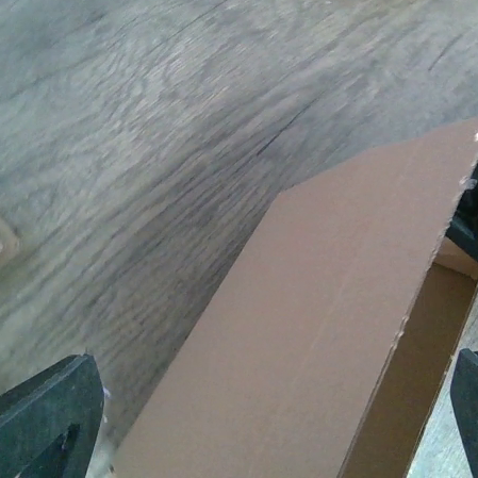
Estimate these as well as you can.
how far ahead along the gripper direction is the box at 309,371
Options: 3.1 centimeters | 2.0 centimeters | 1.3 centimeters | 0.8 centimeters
3.1 centimeters

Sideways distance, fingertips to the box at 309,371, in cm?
1.1 centimeters right

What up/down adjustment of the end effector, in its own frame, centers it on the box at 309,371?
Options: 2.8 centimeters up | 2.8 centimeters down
2.8 centimeters down

